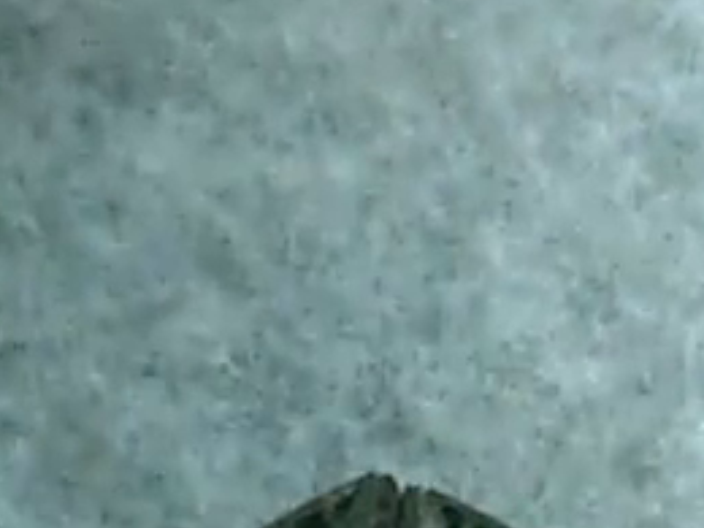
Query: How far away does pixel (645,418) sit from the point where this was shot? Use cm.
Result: Close to 13.4 centimeters.
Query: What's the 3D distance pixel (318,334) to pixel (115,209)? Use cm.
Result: It's about 2.7 centimeters.
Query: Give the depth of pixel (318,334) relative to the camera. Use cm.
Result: That's 13.7 centimeters.
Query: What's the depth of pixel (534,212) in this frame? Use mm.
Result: Its depth is about 138 millimeters.
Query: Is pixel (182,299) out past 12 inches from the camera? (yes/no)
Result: no
